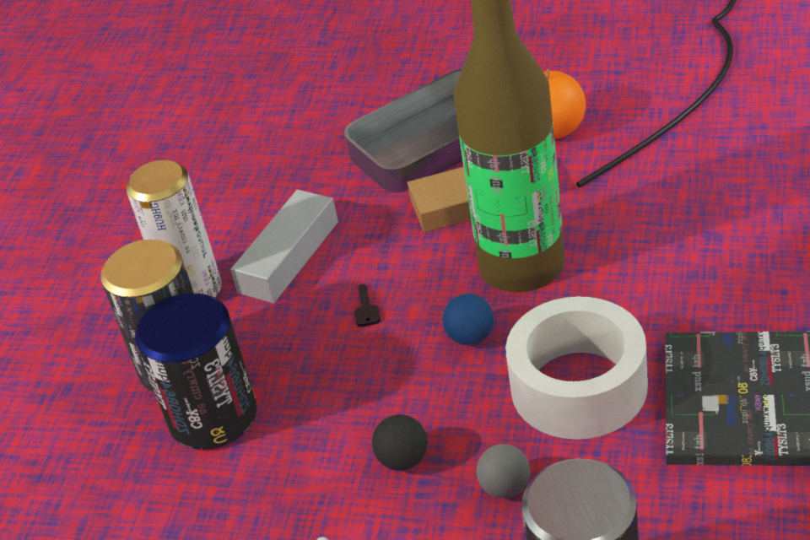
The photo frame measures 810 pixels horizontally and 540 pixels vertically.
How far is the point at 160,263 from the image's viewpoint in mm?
1149

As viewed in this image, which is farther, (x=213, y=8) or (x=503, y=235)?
(x=213, y=8)

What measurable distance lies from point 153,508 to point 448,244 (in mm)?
360

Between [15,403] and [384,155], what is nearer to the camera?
[15,403]

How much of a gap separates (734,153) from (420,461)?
1.475 feet

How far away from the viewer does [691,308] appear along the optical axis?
1.20 m

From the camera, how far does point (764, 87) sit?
1.41 m

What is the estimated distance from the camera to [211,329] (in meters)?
1.10

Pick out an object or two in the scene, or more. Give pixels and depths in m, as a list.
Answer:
- block (284, 245): 1.285 m

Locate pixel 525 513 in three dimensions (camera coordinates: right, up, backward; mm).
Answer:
(78, -157, -937)

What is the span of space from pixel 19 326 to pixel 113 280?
0.20 m

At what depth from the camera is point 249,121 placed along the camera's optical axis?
1.48m

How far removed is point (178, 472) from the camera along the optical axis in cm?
114.8

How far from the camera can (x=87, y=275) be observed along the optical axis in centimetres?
134.0

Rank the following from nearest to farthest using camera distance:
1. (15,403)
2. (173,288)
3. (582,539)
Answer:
1. (582,539)
2. (173,288)
3. (15,403)

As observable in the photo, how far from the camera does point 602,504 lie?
0.93 m

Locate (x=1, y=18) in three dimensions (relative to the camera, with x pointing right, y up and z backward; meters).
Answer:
(-0.474, 0.295, -1.704)

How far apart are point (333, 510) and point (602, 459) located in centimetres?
20.7
